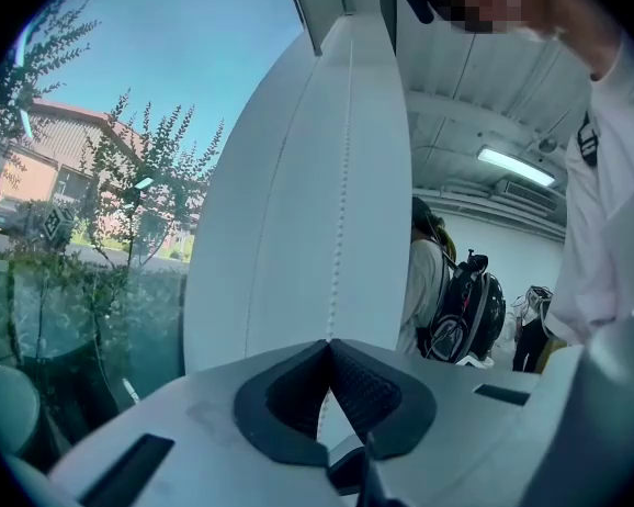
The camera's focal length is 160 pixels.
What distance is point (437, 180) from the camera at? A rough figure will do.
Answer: 1.9 meters.
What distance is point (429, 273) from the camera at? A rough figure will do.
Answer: 0.5 meters.
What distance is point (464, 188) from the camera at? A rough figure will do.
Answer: 1.7 meters.
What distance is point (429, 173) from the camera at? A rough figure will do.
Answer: 1.9 meters.
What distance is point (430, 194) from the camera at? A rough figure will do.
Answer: 1.9 meters.
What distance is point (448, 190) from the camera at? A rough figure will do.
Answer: 1.8 meters.
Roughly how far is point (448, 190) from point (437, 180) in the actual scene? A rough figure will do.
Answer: 0.3 meters.
